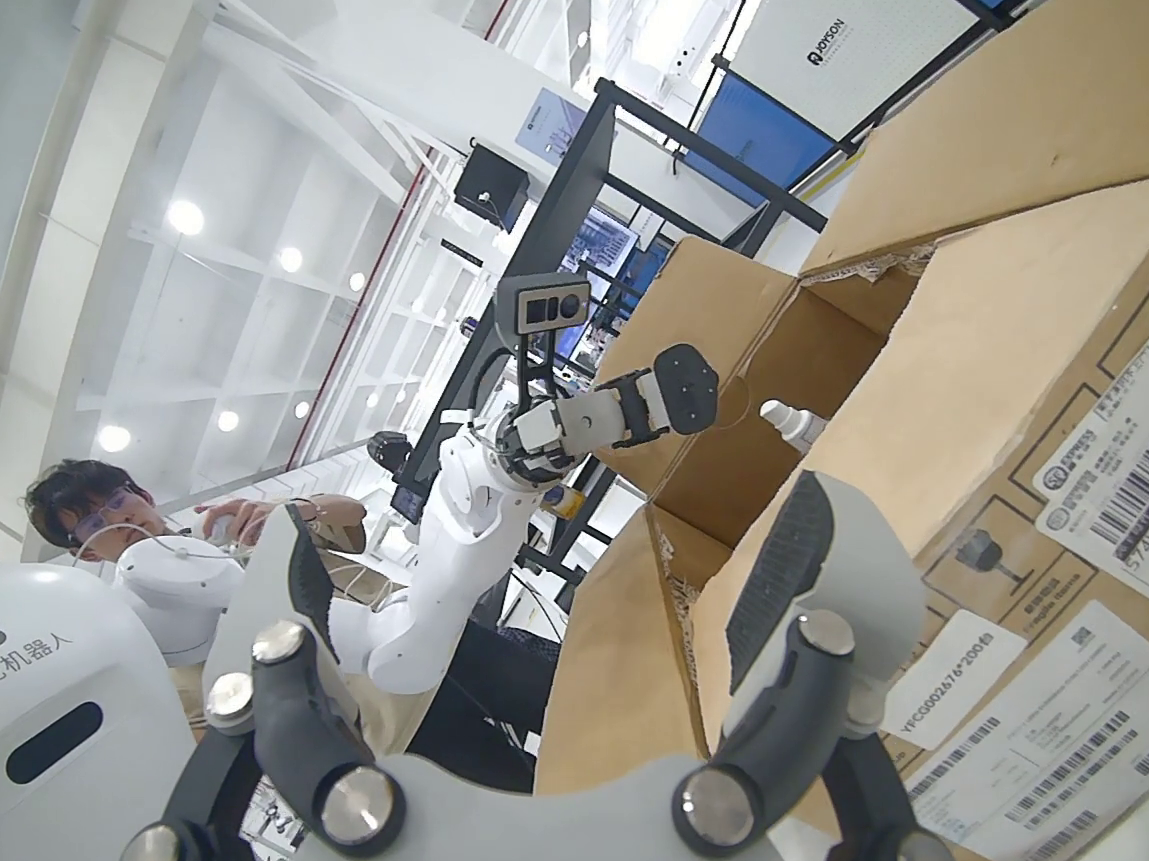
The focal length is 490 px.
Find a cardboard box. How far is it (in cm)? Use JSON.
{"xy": [778, 340], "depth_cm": 41.0}
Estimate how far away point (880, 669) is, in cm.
7.6
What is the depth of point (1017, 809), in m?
0.164
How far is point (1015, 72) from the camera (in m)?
0.206
